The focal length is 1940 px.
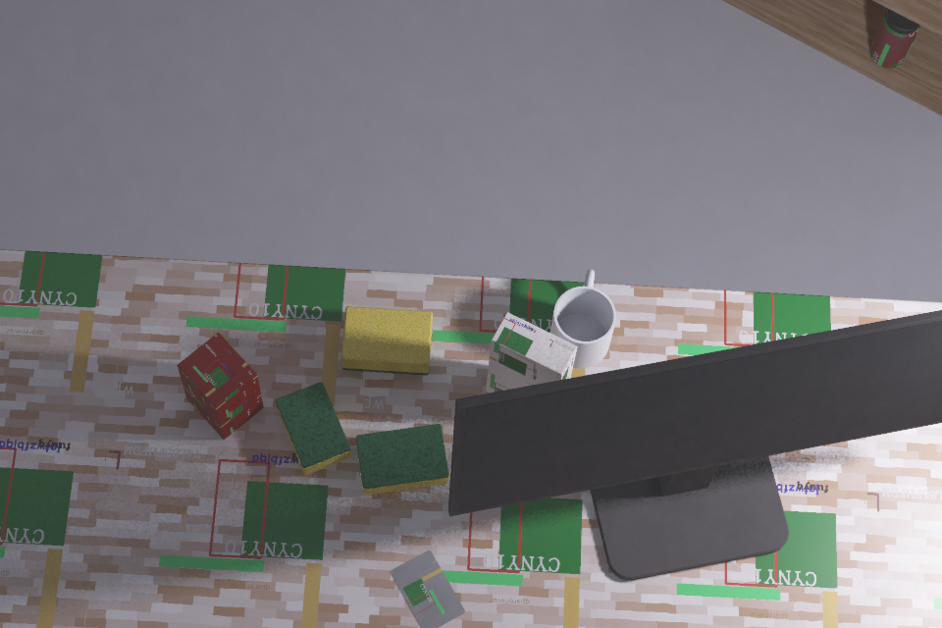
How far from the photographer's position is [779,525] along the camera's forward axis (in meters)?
2.30

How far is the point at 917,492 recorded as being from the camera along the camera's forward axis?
7.648 feet

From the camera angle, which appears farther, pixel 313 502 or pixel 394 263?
pixel 394 263

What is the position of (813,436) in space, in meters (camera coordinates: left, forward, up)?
(-0.383, 2.170, -0.137)

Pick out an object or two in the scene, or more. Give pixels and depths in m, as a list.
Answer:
- box [526,356]: 2.195 m

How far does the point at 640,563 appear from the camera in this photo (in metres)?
2.28

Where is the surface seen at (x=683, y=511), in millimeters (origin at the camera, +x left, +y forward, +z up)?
(-252, 2302, -235)

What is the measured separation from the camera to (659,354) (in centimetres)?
238.9

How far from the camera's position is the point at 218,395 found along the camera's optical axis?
2.23 m

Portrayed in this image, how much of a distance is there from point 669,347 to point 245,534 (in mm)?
565

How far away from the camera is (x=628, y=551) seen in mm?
2281

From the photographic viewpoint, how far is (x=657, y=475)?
218.8 cm

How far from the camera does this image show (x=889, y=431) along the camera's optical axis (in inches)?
87.26

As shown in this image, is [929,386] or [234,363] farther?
[234,363]

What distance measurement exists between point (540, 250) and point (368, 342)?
1.02 metres

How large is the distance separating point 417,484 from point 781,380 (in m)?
0.52

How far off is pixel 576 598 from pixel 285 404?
41.4 cm

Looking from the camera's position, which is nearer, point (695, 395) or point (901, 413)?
point (695, 395)
